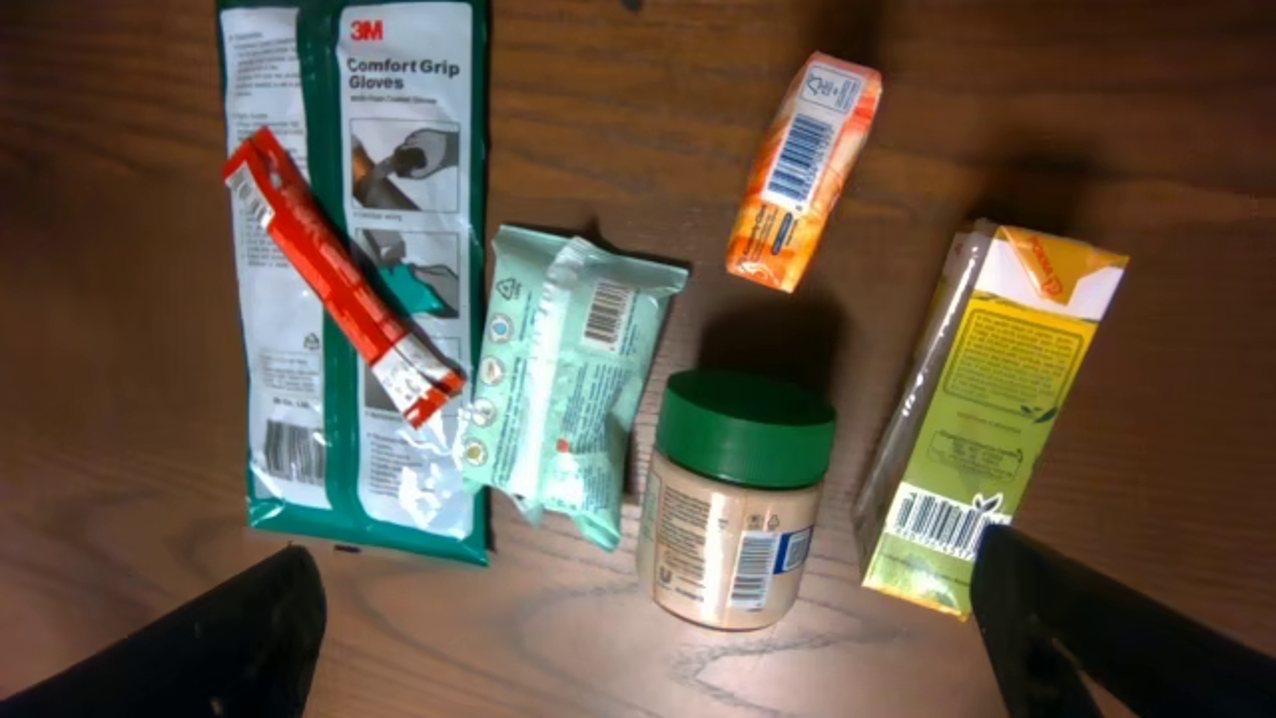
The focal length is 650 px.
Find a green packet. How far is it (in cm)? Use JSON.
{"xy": [579, 302], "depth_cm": 26.6}
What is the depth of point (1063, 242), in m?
0.192
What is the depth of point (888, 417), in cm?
26.8
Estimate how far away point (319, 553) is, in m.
0.357
